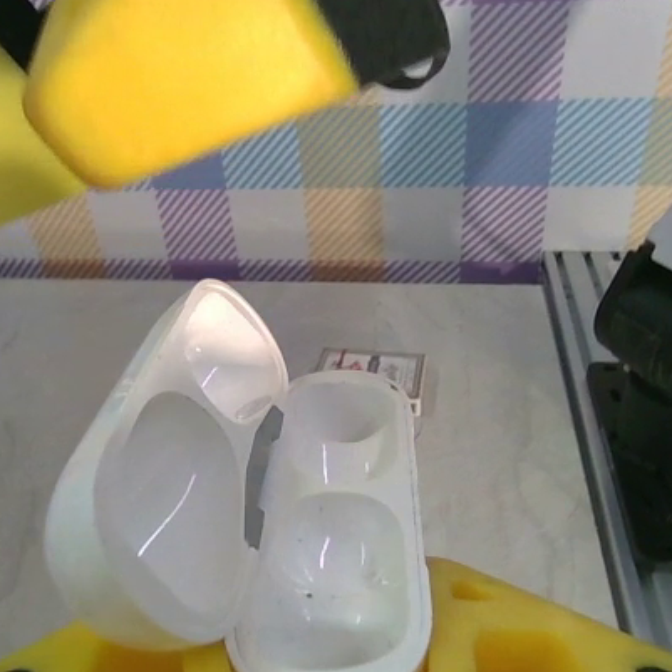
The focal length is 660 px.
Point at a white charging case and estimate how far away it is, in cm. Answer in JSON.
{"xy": [320, 614], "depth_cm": 6.7}
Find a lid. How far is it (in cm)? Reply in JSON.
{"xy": [211, 376], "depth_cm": 8.7}
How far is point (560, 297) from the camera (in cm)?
64.7
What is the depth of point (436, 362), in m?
0.576
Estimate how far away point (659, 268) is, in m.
0.381
